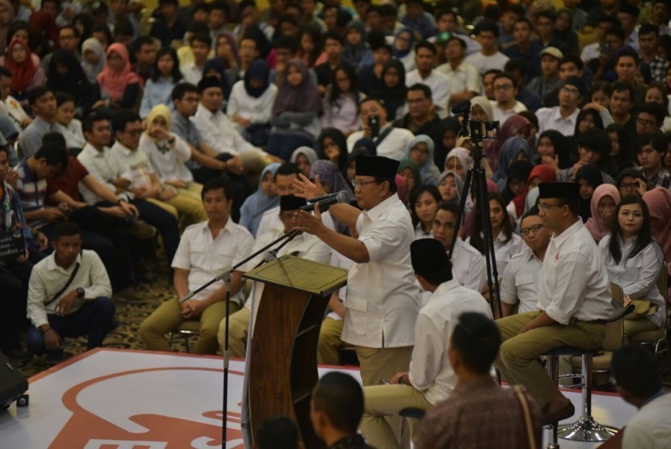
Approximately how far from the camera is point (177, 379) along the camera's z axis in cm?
1227

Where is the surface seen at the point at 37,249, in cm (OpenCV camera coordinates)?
(-211, 18, 1494)

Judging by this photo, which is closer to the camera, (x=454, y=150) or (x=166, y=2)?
(x=454, y=150)

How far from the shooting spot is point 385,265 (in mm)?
9898

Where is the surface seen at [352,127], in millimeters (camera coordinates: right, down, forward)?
(156, -918, 19918)

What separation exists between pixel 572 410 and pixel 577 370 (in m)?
2.07

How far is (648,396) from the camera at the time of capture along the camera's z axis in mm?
6947

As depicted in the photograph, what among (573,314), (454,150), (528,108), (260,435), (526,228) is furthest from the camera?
(528,108)

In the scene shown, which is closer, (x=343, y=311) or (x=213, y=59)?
(x=343, y=311)

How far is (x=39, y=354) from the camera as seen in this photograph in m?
13.8

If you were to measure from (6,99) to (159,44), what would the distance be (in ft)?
20.6

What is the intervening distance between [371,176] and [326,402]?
3.55 metres

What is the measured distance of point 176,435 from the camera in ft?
35.2

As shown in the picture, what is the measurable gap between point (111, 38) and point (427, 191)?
9899mm

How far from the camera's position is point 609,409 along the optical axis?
11281 millimetres

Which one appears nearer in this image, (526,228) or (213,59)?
(526,228)

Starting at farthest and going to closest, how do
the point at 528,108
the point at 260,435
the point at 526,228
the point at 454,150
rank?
the point at 528,108
the point at 454,150
the point at 526,228
the point at 260,435

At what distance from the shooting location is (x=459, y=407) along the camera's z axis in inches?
256

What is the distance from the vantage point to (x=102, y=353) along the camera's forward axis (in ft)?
42.8

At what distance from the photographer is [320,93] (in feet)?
67.4

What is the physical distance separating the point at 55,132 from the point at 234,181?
9.06 feet

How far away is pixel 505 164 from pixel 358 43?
6.91m

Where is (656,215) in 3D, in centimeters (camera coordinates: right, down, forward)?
(210, -6, 1381)
